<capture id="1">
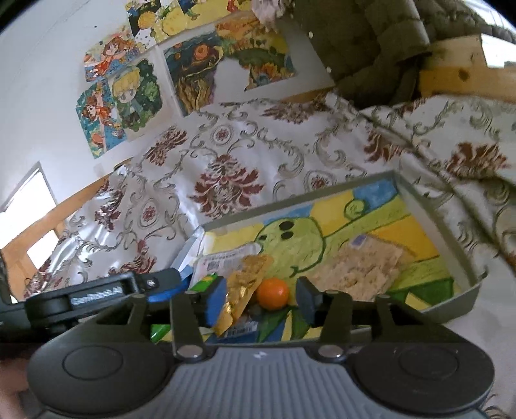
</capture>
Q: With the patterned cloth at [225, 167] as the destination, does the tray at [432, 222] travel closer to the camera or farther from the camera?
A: farther
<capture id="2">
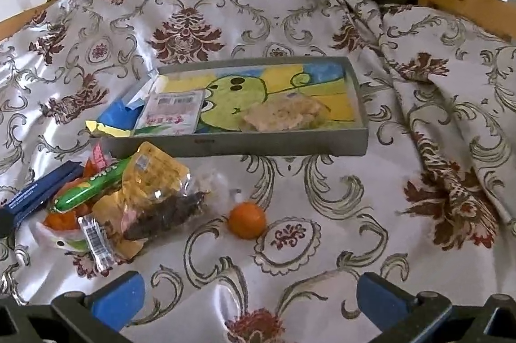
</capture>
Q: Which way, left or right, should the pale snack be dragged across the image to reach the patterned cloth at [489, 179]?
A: right
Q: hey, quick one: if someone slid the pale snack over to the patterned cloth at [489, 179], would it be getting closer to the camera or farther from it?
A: closer
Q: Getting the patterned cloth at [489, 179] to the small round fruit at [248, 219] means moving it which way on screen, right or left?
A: left
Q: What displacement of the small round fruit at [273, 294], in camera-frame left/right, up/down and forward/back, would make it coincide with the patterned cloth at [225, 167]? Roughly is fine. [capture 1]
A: 0.09 metres left / 0.20 metres up / 0.31 metres forward
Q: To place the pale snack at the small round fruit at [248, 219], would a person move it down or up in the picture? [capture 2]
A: down
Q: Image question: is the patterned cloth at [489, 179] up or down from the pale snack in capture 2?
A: down
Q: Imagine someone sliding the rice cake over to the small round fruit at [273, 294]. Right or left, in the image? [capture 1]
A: left
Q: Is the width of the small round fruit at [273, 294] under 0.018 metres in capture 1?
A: no
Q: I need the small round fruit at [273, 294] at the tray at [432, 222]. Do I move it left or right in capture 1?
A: right
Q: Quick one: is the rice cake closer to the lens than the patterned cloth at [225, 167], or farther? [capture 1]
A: closer
